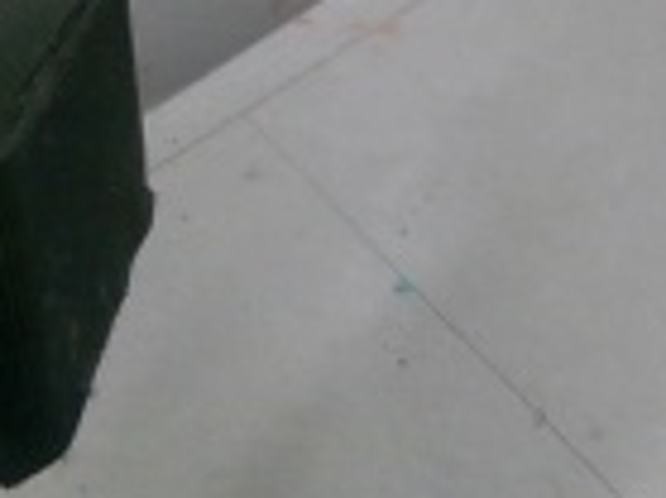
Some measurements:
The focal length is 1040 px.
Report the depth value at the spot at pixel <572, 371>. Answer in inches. Roughly 6.1 inches from the viewpoint.
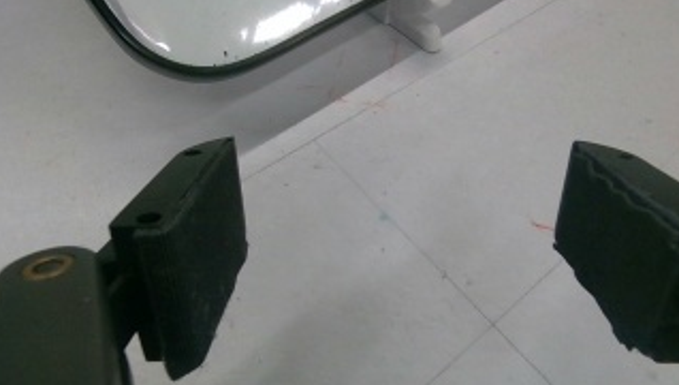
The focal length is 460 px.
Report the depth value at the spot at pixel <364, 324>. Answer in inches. Roughly 5.4 inches from the viewpoint.
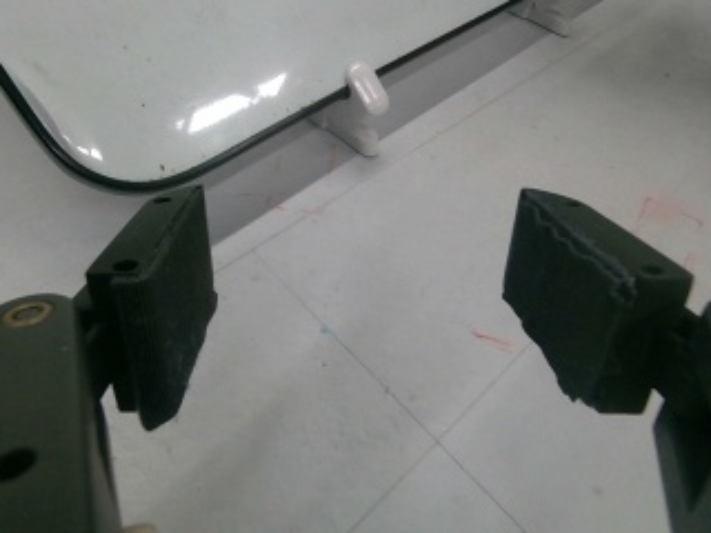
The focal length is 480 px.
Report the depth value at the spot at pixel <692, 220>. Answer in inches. Roughly 8.5 inches from the viewpoint.
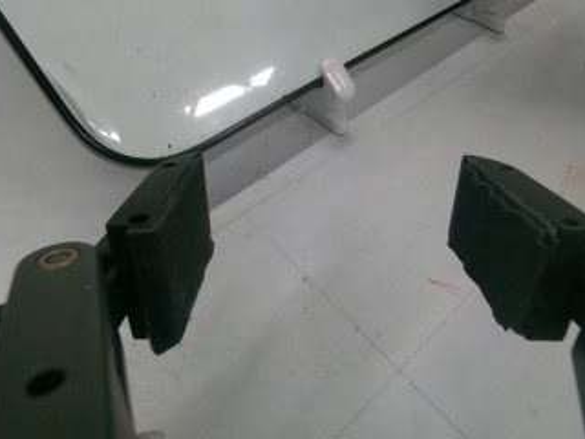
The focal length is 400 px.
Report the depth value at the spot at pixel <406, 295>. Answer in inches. Roughly 6.3 inches from the viewpoint.
